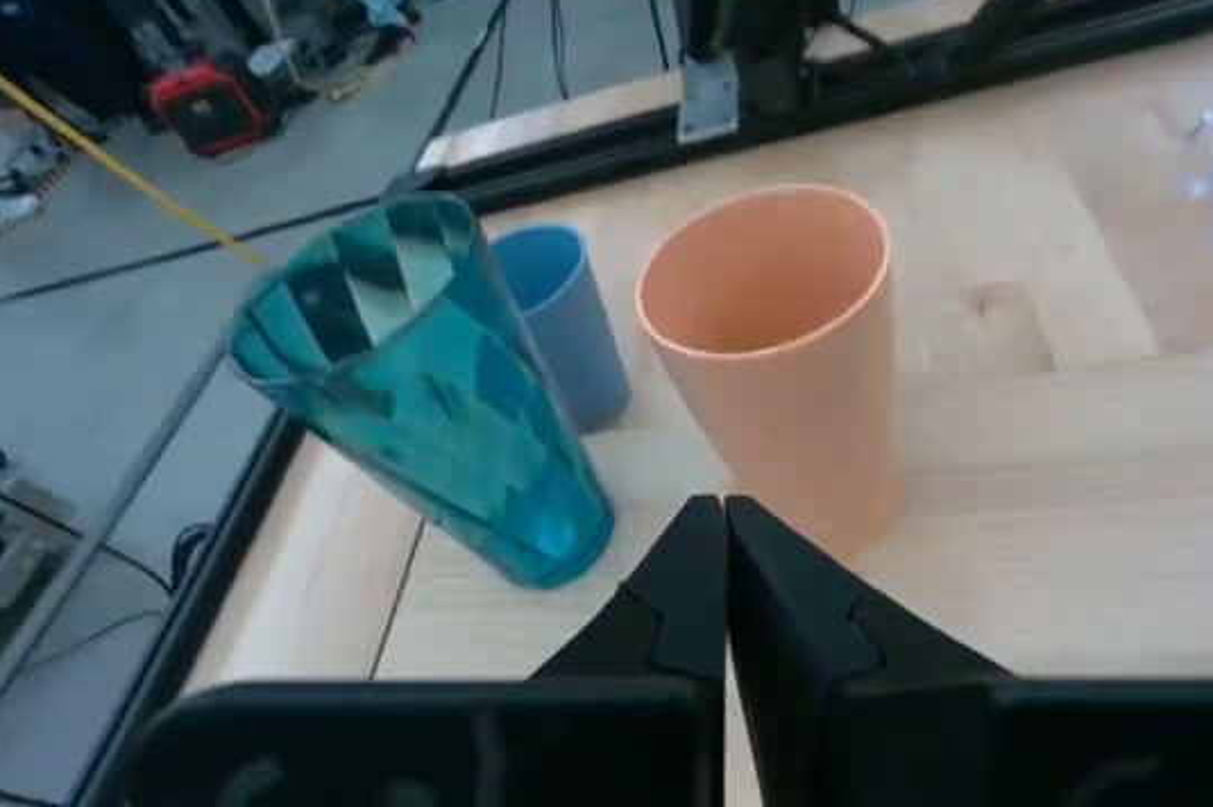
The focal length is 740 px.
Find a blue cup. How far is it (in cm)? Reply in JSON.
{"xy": [543, 259], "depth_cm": 41.0}
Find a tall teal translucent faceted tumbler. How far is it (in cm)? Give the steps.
Pixel: (395, 300)
Edge pixels: (327, 231), (479, 553)
Size in pixels = √((479 − 327)² + (553 − 231)²) = 356 px
Real size ≈ 13.4 cm
Distance from the camera = focal length × real size / size in pixels = 740 × 13.4 / 356 = 27.9 cm
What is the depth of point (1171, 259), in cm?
38.5
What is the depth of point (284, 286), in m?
0.26
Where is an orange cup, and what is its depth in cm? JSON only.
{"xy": [765, 289], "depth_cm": 25.7}
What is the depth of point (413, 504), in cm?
26.7
